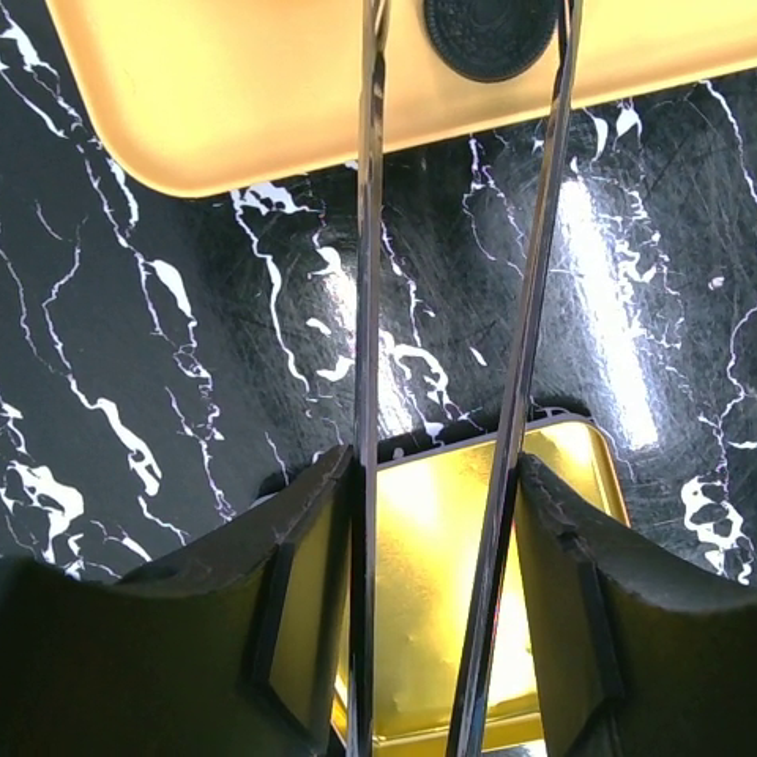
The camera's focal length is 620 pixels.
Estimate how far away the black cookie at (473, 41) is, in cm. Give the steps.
True size ≈ 4.2 cm
Edges: (429, 41), (549, 41)
Size in pixels = 549 - 429 = 120 px
Depth = focal length * true size / size in pixels = 620 * 4.2 / 120 = 21.7 cm
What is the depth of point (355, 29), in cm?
22.1
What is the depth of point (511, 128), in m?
0.233
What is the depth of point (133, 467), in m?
0.292
